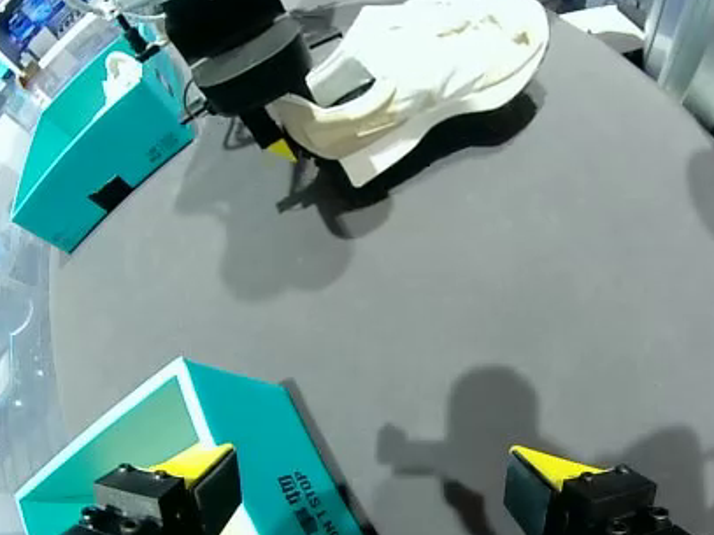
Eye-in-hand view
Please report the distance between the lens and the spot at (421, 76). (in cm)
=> About 28.7 centimeters.
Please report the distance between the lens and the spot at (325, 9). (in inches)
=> About 23.1 inches.
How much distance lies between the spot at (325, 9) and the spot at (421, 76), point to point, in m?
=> About 0.463 meters.
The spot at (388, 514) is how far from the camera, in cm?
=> About 25.2 centimeters.
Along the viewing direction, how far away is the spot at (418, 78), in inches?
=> About 11.3 inches.
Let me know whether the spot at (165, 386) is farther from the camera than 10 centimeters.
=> Yes.
